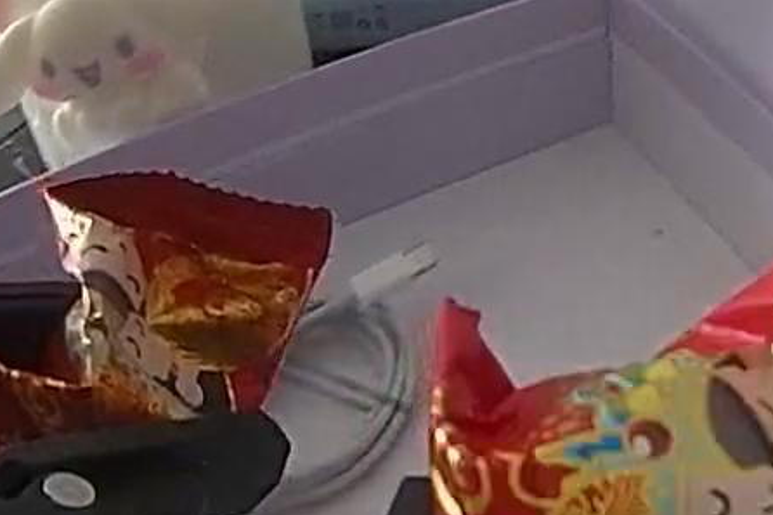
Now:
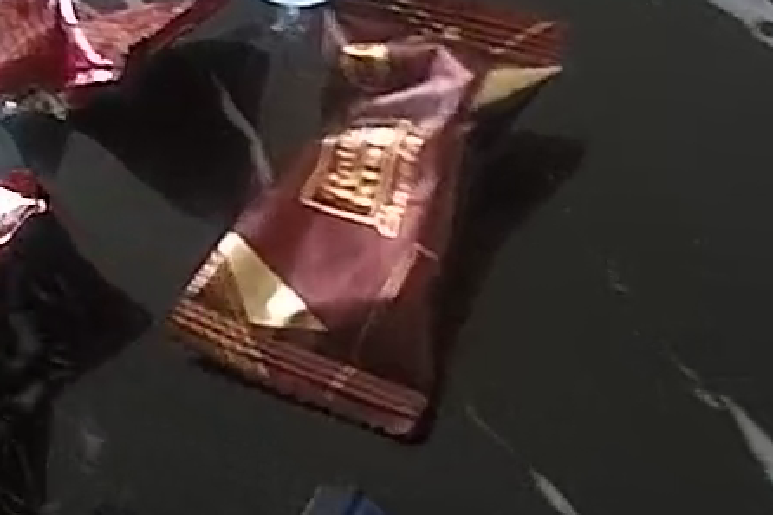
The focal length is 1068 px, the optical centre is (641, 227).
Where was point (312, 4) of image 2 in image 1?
out of view
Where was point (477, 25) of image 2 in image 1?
out of view
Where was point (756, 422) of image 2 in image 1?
out of view
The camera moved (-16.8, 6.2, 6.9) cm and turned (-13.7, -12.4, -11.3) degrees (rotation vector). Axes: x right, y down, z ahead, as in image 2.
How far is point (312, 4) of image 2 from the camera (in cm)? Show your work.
Match in image 1: out of view, so can't triangulate
Depth ≈ 19.0 cm
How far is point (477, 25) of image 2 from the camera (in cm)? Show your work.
Match in image 1: out of view, so can't triangulate
Depth ≈ 16.4 cm
